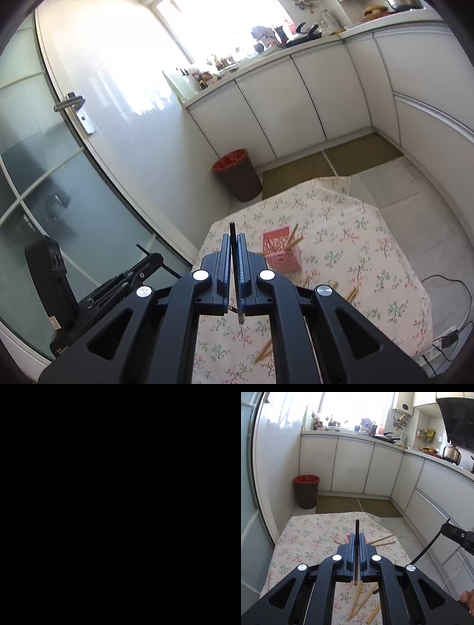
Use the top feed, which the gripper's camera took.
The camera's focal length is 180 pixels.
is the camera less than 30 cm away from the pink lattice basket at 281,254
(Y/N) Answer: N
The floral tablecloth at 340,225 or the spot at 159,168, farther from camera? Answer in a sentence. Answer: Looking at the floral tablecloth at 340,225 and the spot at 159,168, the one further back is the spot at 159,168.
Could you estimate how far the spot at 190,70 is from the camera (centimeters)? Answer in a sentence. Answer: From where the picture was taken, the spot at 190,70 is about 138.2 cm away.
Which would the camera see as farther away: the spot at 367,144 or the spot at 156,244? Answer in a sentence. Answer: Of the spot at 367,144 and the spot at 156,244, the one sitting further away is the spot at 367,144.
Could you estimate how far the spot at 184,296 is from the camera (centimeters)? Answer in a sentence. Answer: The camera depth at the spot at 184,296 is 6.2 cm.
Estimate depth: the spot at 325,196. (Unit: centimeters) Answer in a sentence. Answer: From the lens, the spot at 325,196 is about 53.7 cm away.
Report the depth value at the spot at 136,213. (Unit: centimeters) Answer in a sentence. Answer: The distance between the lens and the spot at 136,213 is 51.3 cm.
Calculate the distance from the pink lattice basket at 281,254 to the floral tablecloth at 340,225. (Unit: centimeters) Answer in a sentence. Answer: The direct distance between the pink lattice basket at 281,254 and the floral tablecloth at 340,225 works out to 20.8 cm.
